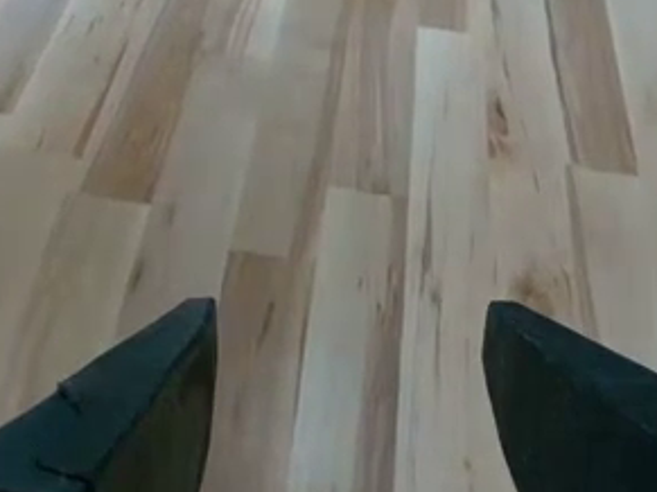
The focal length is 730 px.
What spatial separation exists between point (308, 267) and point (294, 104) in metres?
0.11

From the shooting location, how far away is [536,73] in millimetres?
465

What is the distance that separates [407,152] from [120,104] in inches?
6.50

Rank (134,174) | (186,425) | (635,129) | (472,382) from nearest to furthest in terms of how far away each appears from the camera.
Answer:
(186,425), (472,382), (134,174), (635,129)

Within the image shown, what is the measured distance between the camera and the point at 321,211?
38.6 centimetres

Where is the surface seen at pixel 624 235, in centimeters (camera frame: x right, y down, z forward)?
(16.0, -0.6, 40.1)

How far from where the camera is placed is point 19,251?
35.1 centimetres

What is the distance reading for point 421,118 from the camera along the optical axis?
430 mm

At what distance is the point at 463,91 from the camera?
448 millimetres

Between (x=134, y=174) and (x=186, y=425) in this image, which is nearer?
(x=186, y=425)

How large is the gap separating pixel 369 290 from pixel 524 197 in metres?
0.11

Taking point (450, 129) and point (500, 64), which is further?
point (500, 64)

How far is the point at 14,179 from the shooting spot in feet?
1.22

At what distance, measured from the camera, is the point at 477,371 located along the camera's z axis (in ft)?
1.14

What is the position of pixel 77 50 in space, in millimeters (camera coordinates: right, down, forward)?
(-151, -117, 427)

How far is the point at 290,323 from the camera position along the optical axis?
0.35 m

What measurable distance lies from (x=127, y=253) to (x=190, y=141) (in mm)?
79

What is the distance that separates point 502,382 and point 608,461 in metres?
0.03

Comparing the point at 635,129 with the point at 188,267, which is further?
the point at 635,129

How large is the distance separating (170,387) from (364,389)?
10.46 inches

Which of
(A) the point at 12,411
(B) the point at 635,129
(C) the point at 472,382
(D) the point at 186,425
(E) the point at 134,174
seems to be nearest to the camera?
(D) the point at 186,425

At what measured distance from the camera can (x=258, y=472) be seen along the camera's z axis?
30.9cm

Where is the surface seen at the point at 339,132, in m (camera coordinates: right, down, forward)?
(0.006, -0.065, 0.417)
